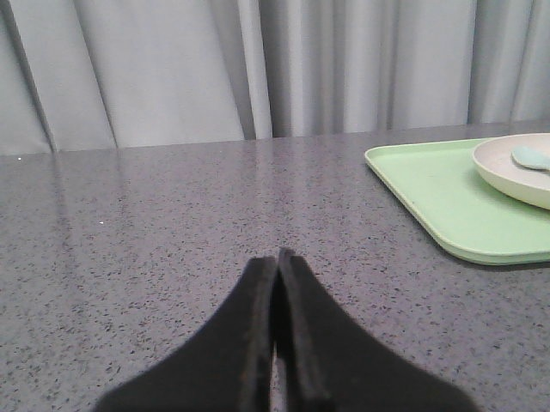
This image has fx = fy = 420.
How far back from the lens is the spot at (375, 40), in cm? 60.7 centimetres
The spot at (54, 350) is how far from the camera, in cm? 23.7 centimetres
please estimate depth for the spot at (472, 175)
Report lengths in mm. 441 millimetres
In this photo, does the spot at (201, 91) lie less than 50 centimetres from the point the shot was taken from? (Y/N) N
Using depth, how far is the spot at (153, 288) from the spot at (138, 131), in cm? 40.9 centimetres
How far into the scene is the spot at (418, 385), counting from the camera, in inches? 2.4 inches
